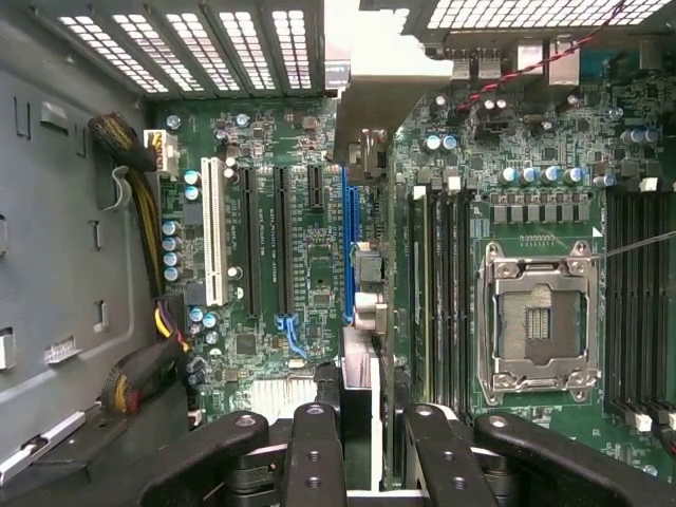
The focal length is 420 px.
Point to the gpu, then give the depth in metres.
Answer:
(359, 394), 0.125 metres

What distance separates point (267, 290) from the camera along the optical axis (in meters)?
0.255

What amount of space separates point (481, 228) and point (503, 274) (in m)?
0.031

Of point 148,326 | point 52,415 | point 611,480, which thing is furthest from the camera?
point 148,326

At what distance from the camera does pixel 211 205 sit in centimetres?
24.0

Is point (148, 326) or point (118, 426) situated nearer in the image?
point (118, 426)

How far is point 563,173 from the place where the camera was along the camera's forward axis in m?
0.255

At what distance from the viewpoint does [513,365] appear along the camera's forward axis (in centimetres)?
25.7

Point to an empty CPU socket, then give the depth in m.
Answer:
[539, 316], 0.258 m

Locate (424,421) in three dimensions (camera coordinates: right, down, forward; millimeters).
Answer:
(22, 42, 106)

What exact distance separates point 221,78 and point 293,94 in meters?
0.045

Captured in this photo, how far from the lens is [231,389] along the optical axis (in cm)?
25.7

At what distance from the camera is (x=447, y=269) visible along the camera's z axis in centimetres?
25.4

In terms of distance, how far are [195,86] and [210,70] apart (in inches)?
0.98

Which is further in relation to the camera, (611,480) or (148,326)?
(148,326)

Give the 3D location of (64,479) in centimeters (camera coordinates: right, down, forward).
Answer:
(-9.1, 7.4, 13.8)

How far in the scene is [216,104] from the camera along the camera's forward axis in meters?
0.250

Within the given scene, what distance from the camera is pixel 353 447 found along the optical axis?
0.122 meters

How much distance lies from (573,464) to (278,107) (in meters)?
0.229
